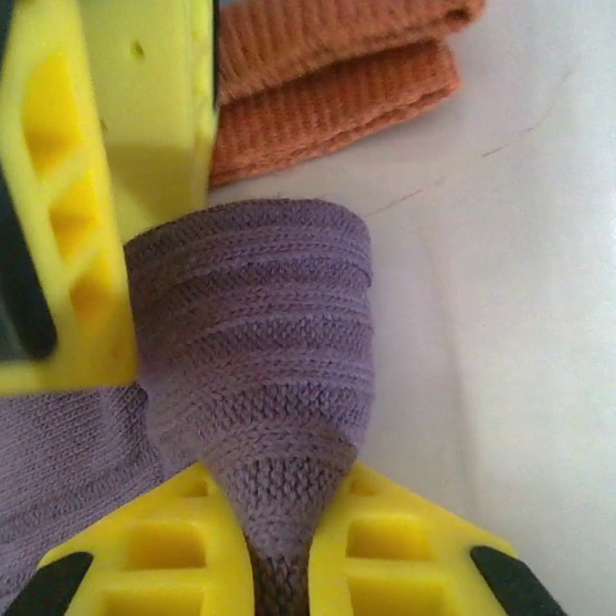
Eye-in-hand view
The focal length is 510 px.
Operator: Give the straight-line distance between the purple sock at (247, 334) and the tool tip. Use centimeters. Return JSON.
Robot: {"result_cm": 3.3}
